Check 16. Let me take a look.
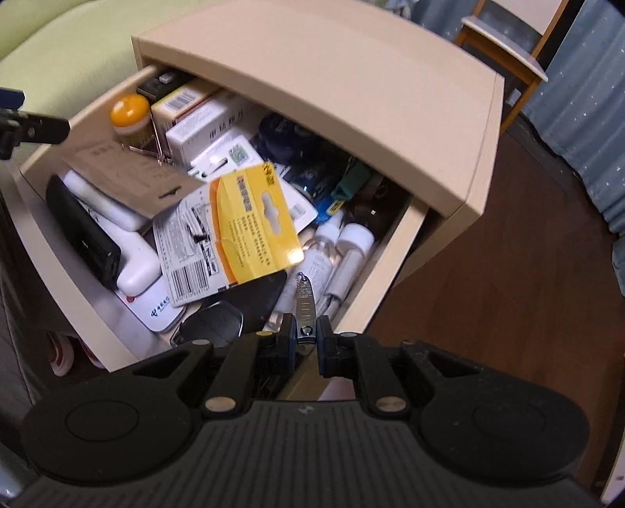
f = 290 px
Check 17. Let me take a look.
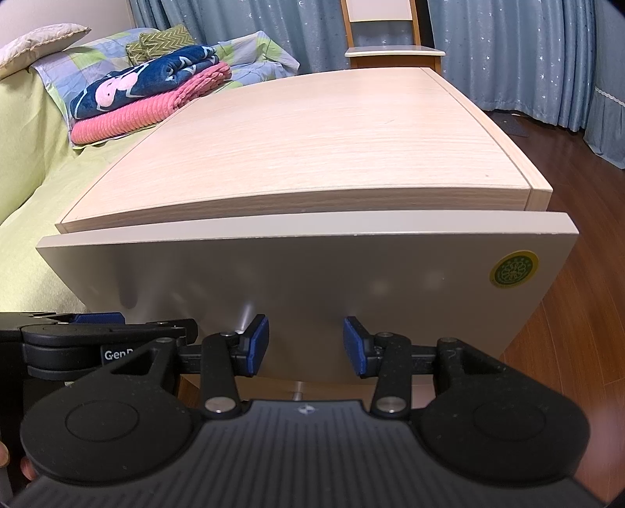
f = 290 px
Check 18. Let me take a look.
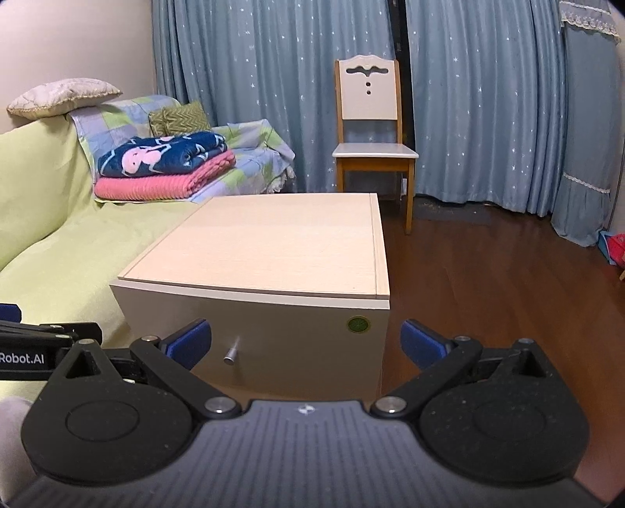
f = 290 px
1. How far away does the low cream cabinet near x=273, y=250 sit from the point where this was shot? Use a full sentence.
From the lens, the low cream cabinet near x=273, y=250 is about 42.4 cm away.
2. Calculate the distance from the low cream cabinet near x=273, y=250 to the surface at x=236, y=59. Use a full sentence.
In the real scene, the low cream cabinet near x=273, y=250 and the surface at x=236, y=59 are separated by 170.9 cm, point to point.
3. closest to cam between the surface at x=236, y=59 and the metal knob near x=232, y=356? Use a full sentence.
In this photo, of the surface at x=236, y=59 and the metal knob near x=232, y=356, the one closer to the camera is the metal knob near x=232, y=356.
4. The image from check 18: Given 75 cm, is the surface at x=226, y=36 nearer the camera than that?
no
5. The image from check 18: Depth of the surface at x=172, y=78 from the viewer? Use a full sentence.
The surface at x=172, y=78 has a depth from the camera of 162.1 cm.
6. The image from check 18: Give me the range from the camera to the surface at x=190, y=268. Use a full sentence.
Relative to the camera, the surface at x=190, y=268 sits at a depth of 39.5 cm.
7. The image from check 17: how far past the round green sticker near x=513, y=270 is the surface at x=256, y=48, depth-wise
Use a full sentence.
The front-to-back separation from the round green sticker near x=513, y=270 back to the surface at x=256, y=48 is 103.1 cm.
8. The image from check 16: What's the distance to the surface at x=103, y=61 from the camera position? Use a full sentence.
Measured from the camera, the surface at x=103, y=61 is 27.4 cm away.
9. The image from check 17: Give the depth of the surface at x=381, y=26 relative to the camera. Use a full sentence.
The distance from the camera to the surface at x=381, y=26 is 110.8 cm.
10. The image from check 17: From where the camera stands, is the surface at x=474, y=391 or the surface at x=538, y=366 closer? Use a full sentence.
Between the surface at x=474, y=391 and the surface at x=538, y=366, the lens is nearest to the surface at x=474, y=391.
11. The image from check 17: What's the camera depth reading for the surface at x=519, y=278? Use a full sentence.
The picture puts the surface at x=519, y=278 at a depth of 10.2 cm.
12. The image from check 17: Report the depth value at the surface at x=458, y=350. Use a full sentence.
In camera coordinates, the surface at x=458, y=350 has a depth of 7.8 cm.
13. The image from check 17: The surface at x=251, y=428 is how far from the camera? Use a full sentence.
The camera sees the surface at x=251, y=428 at a depth of 5.0 cm.
